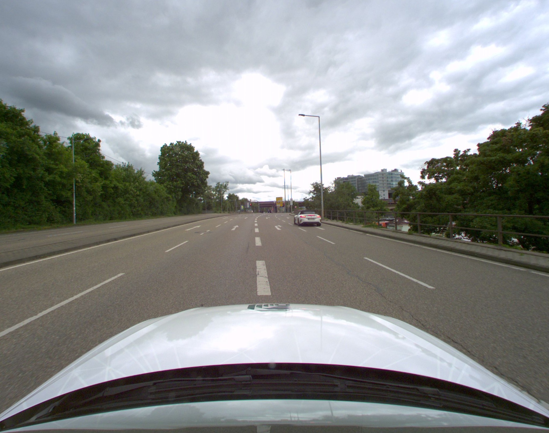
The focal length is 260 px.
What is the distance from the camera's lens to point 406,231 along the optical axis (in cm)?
1349

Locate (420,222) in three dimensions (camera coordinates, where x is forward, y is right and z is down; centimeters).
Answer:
(1322, 721, 29)

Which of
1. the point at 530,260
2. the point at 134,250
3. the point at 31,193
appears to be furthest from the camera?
the point at 31,193

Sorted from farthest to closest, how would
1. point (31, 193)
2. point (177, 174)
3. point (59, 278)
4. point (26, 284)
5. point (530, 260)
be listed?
point (177, 174)
point (31, 193)
point (530, 260)
point (59, 278)
point (26, 284)

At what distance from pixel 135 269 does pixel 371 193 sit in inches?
2808

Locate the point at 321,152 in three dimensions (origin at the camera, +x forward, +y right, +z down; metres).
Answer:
(27.53, 4.93, -6.74)

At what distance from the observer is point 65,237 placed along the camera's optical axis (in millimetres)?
13470

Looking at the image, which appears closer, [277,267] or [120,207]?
[277,267]

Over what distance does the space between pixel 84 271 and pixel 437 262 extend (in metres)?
9.12

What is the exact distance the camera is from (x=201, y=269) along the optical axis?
6463 mm

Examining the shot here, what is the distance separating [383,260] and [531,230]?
554cm

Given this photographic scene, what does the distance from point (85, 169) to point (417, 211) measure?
28.5 m

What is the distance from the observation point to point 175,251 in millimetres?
9010

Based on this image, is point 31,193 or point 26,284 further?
point 31,193

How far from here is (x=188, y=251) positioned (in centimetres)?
903

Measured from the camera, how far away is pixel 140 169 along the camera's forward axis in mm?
39205

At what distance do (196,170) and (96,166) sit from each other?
1162 inches

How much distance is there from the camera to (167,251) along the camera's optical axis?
29.9ft

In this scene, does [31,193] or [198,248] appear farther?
[31,193]

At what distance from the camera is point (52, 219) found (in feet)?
69.0

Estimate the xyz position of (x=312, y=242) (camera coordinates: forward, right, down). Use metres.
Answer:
(11.37, 1.61, 1.11)

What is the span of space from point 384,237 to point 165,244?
33.9 feet

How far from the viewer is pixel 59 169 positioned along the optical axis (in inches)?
773
